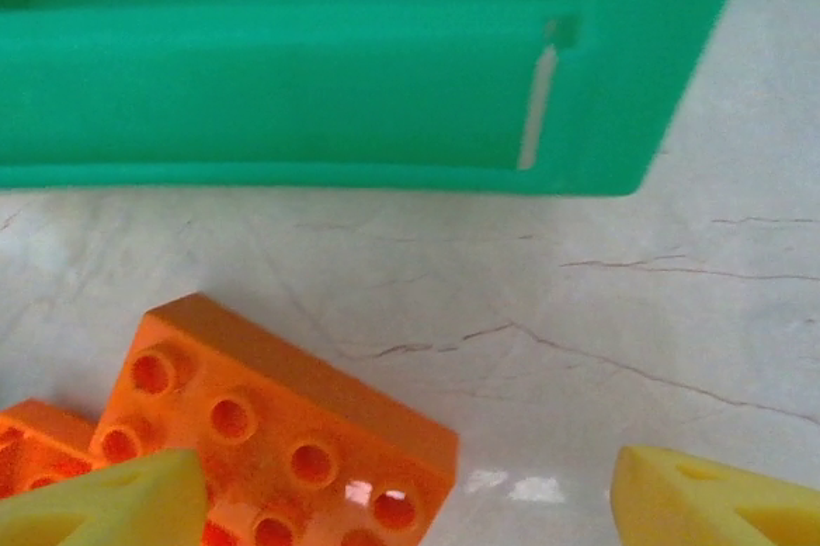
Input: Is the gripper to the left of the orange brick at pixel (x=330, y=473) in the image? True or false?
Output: False
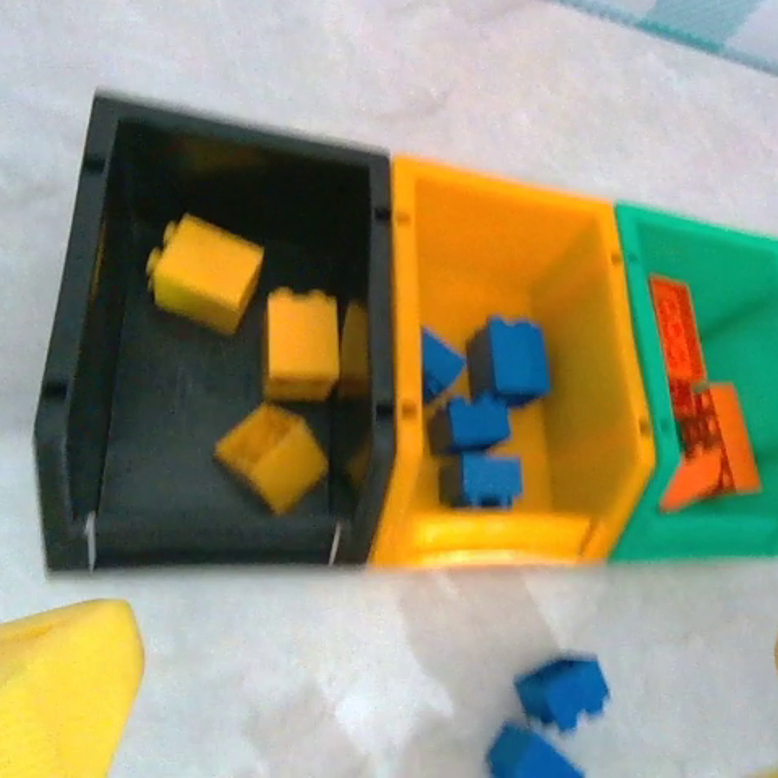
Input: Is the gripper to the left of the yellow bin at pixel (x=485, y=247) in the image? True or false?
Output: True
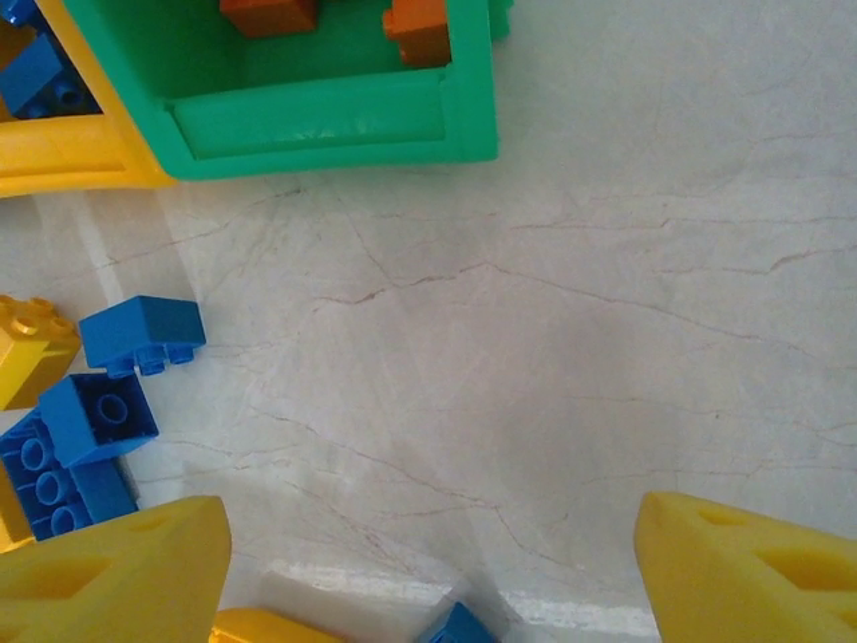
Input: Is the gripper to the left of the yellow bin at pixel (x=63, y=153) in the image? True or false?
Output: False
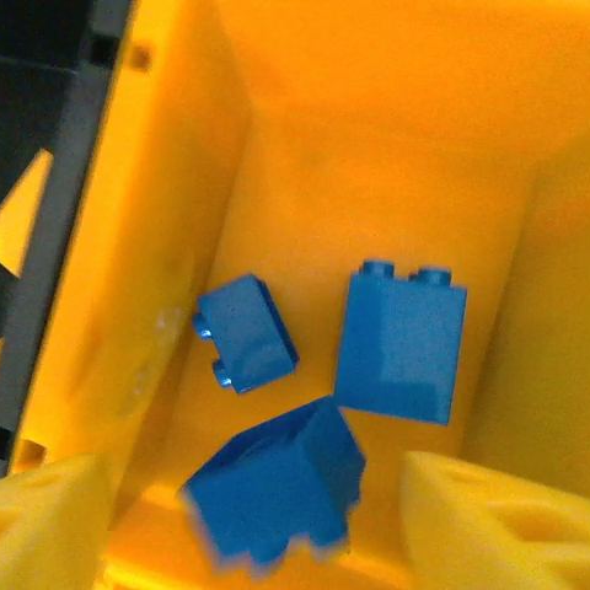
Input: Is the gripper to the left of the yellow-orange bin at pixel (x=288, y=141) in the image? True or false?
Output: True
